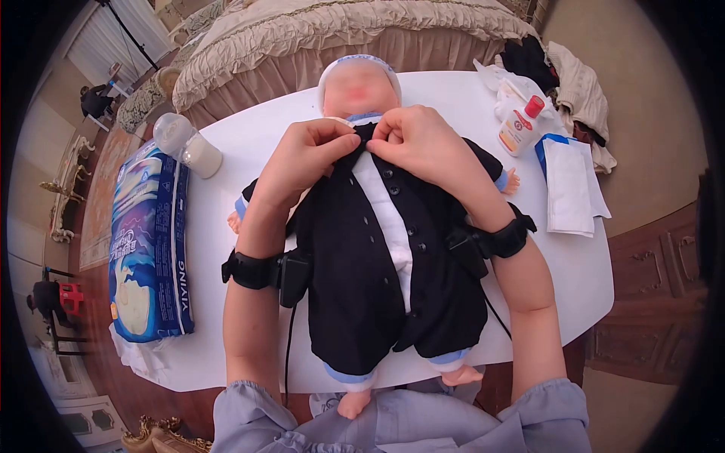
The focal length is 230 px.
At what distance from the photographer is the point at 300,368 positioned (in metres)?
0.300

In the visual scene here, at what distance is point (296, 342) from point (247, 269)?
0.166 meters

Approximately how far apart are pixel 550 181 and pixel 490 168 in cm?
12.3

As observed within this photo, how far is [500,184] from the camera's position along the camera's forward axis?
293 mm

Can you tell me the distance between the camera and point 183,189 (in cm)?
34.7

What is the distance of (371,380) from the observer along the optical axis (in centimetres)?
24.6

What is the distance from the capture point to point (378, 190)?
0.237 m

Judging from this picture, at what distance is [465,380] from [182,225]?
0.523 metres

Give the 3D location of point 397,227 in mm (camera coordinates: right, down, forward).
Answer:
(34, 0, 229)

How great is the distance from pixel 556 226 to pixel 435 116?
268 millimetres

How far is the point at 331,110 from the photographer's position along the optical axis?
281 mm

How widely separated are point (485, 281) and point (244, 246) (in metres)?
0.317

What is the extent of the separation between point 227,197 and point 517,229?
43.8 centimetres

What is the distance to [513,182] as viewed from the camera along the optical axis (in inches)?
12.12

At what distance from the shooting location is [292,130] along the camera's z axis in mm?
208

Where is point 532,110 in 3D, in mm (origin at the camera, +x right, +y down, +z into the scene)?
(250, -174, 239)

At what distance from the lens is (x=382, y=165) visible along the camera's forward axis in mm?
240

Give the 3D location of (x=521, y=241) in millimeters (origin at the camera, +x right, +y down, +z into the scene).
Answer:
(162, 14, 196)
